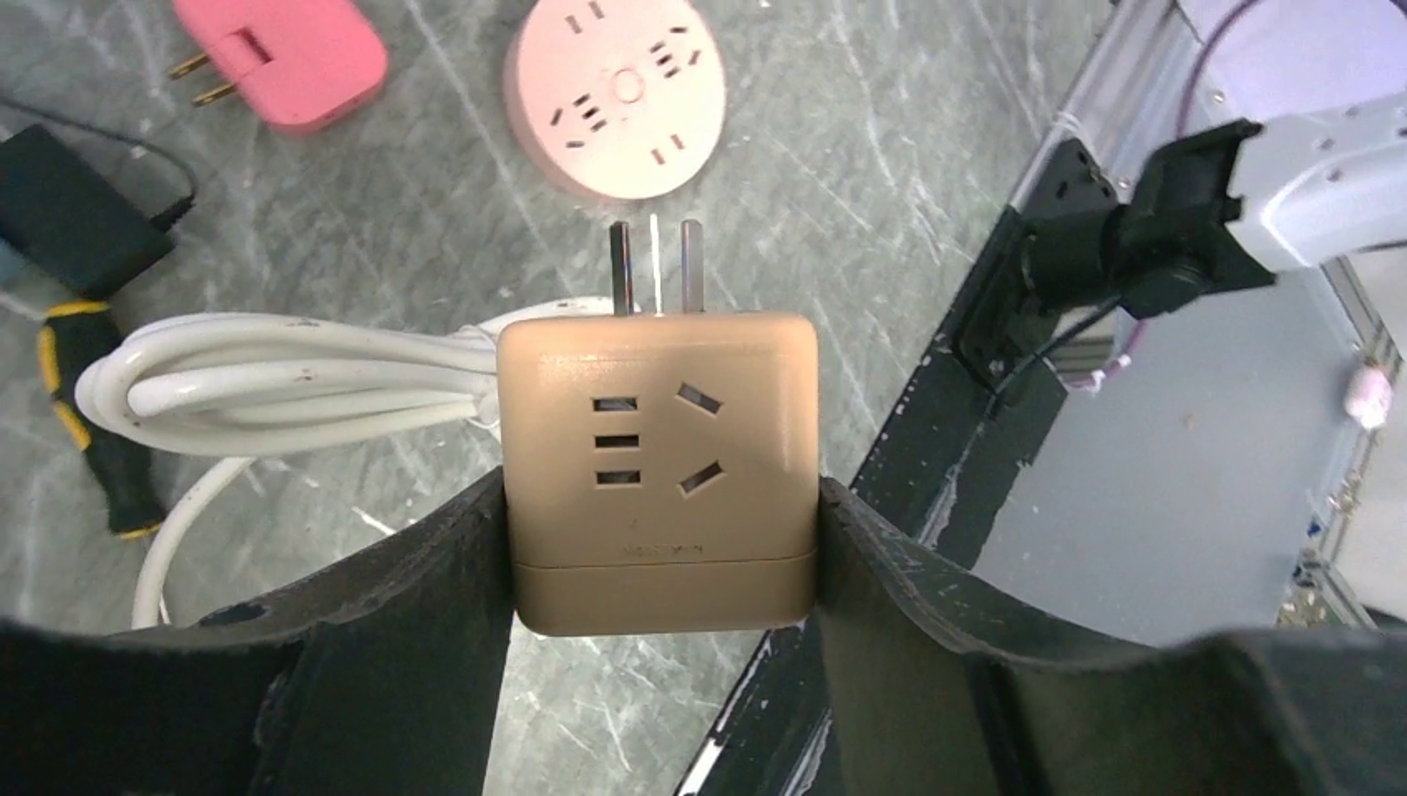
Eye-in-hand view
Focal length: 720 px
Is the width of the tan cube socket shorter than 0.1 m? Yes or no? yes
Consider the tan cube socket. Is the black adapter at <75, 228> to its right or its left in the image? left
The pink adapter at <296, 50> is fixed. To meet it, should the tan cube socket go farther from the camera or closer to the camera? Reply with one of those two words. farther
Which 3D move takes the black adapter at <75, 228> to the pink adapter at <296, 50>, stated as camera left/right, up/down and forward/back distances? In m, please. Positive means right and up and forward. [+0.053, +0.079, +0.039]
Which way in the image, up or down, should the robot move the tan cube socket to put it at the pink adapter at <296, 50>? up
